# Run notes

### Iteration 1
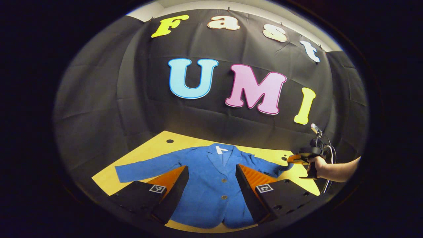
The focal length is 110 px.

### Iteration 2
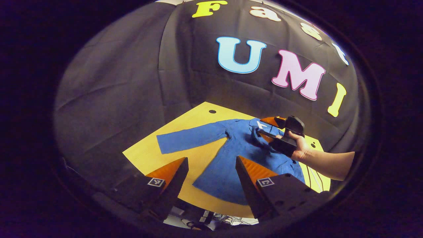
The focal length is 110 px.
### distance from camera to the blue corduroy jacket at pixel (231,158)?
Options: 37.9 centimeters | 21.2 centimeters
37.9 centimeters


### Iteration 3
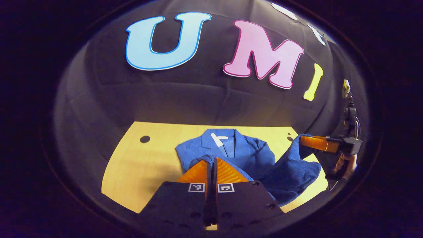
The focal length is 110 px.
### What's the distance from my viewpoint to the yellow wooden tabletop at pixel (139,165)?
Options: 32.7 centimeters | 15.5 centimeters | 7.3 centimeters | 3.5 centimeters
32.7 centimeters

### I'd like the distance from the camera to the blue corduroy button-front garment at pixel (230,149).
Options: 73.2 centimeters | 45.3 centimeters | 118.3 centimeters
45.3 centimeters

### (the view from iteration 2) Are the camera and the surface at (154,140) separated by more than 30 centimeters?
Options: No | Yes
Yes


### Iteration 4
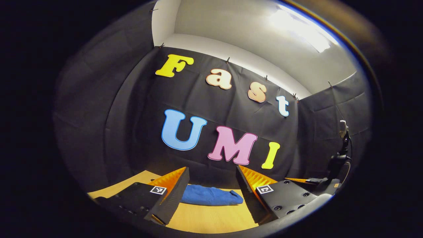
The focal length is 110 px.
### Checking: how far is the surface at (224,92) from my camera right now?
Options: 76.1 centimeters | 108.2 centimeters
76.1 centimeters

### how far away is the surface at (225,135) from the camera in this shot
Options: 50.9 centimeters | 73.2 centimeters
73.2 centimeters

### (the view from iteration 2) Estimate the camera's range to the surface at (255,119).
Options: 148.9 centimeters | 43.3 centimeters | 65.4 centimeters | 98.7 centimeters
65.4 centimeters

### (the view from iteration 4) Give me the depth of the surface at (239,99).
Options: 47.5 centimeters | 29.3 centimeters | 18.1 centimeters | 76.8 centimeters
76.8 centimeters

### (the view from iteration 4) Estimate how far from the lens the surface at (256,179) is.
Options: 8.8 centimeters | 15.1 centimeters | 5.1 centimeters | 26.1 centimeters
8.8 centimeters

